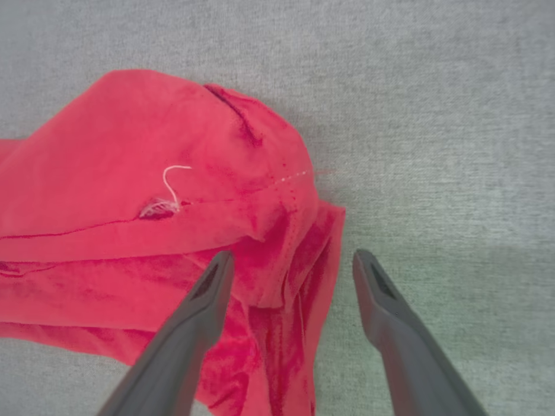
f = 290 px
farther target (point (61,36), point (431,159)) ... Point (61,36).
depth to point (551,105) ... 11.6cm.
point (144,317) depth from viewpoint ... 14.0cm.
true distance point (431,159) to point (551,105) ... 5.4cm.
